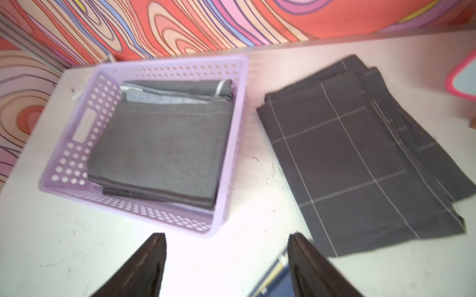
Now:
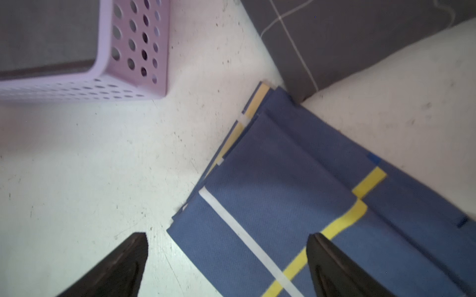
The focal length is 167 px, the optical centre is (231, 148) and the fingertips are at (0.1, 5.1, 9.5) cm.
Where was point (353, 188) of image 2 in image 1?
out of view
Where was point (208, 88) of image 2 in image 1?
[259, 227]
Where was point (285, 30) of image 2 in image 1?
[316, 210]
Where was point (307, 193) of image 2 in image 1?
out of view
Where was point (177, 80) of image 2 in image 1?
[235, 212]
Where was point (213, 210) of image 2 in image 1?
out of view
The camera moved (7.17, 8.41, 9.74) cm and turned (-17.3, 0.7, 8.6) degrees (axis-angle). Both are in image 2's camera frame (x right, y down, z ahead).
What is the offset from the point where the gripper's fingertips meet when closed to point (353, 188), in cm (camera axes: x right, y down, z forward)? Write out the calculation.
Match in image 1: out of view, so can't triangulate
Depth ~ 14.0 cm
Right of the camera ~ 10.2 cm
Down from the camera ~ 3.2 cm
From the fingertips = (right, down, depth) - fingertips = (10.2, 3.2, 14.0) - (0.1, 5.1, 9.5) = (10.1, -1.9, 4.5) cm
Between the fingers? no
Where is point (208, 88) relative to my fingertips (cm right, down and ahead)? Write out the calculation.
Match in image 1: (259, 227)
Lens distortion: small, but non-square pixels can throw off triangulation
Depth ~ 17.8 cm
Right of the camera ~ -2.4 cm
Down from the camera ~ -5.9 cm
From the fingertips = (right, down, depth) - fingertips = (-2.4, -5.9, 17.8) - (0.1, 5.1, 9.5) = (-2.5, -11.0, 8.3) cm
Between the fingers? no
